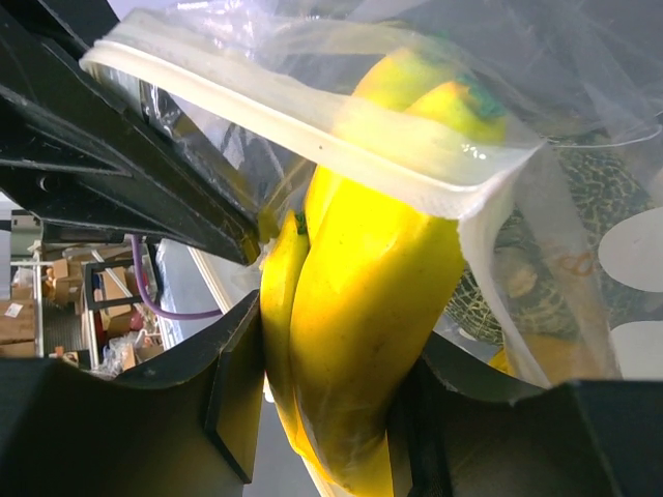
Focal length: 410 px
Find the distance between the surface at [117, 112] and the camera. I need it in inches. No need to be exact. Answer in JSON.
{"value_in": 4}
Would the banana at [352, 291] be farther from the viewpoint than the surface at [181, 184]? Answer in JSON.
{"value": false}
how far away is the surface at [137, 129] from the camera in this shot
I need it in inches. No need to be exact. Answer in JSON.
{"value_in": 4}
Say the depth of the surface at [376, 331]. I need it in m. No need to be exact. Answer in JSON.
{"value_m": 0.08}
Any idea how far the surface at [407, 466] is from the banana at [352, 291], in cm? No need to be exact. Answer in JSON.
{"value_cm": 4}
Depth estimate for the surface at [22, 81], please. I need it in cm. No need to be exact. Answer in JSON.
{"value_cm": 8}
